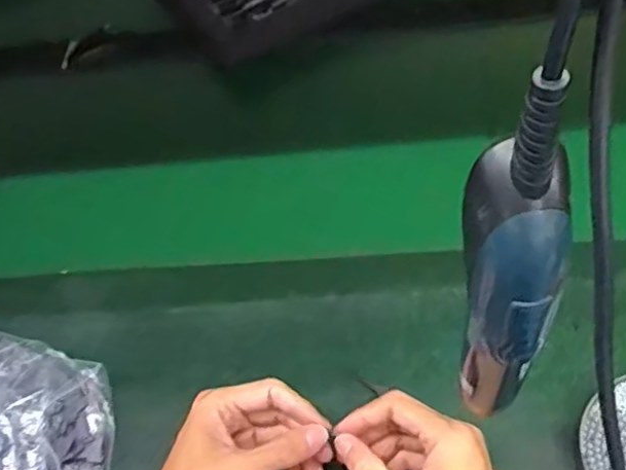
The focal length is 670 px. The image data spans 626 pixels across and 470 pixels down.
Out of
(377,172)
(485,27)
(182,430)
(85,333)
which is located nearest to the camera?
(182,430)

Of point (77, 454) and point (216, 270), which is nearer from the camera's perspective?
point (77, 454)

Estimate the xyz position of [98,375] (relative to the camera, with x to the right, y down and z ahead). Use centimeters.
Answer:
(-15.8, 10.4, 48.1)

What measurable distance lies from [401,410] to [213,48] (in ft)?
1.515

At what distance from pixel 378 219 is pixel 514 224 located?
32.9 cm

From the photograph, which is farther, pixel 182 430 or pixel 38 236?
pixel 38 236

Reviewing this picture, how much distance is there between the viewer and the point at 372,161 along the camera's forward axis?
56.8cm

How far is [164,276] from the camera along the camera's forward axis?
53.0cm

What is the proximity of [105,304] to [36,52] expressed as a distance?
1.104 ft

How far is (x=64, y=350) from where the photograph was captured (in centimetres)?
48.7

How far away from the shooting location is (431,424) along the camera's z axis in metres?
0.396

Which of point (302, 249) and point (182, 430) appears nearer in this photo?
point (182, 430)

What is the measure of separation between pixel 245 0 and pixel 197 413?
48.8 centimetres

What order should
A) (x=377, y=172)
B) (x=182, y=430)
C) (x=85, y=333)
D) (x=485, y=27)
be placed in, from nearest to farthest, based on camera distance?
(x=182, y=430) < (x=85, y=333) < (x=377, y=172) < (x=485, y=27)

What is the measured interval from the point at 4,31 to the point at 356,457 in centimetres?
77.9

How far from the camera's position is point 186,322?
1.706ft

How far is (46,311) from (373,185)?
0.280m

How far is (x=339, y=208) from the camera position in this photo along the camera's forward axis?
22.48 inches

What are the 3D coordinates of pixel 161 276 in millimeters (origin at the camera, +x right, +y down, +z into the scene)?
(-121, 34, 530)

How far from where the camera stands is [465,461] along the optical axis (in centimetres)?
38.0

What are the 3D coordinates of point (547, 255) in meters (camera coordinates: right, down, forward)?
(0.082, 0.008, 0.233)

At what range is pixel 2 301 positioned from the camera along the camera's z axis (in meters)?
0.524

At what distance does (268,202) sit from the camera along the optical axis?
23.63 inches
